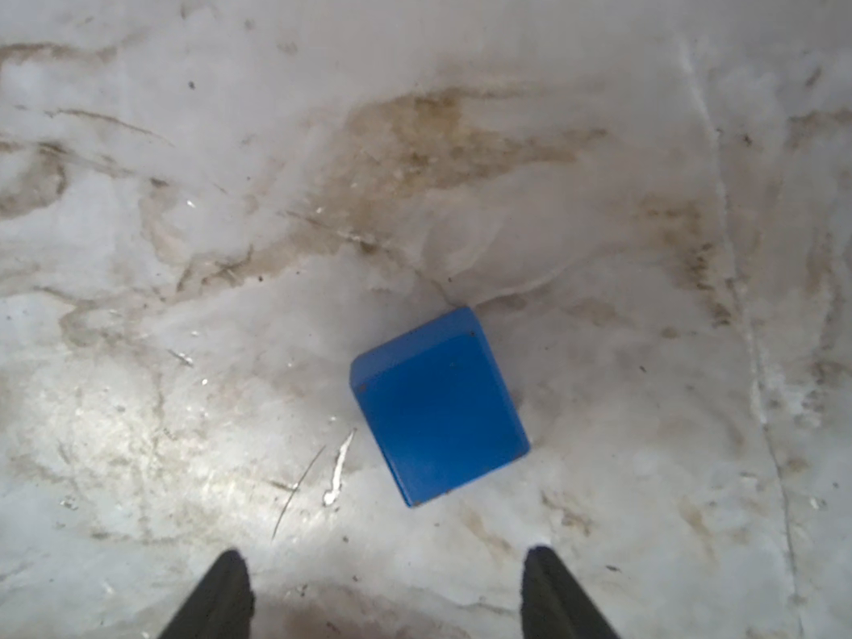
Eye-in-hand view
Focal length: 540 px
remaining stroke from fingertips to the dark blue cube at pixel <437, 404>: 0.028 m.
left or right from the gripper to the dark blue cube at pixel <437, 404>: Right.
